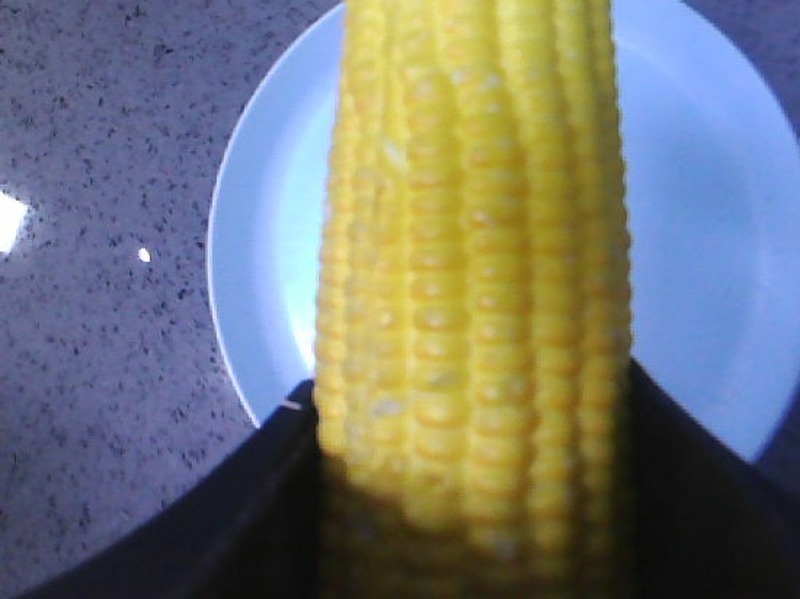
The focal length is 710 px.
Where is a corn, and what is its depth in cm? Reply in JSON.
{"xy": [473, 252], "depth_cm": 8.5}
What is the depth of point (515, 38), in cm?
9.2
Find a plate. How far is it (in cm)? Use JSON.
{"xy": [728, 207], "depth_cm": 22.2}
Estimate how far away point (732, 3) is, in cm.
23.8
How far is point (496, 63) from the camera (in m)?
0.091
